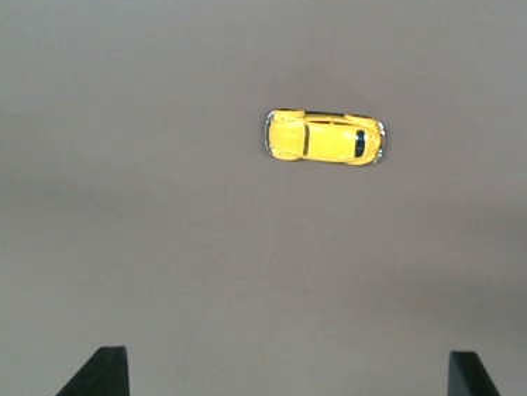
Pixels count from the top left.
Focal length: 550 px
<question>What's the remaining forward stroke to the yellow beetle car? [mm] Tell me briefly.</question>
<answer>Approx. 347 millimeters.</answer>
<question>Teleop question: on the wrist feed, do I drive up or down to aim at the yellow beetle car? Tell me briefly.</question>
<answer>Shift up.</answer>
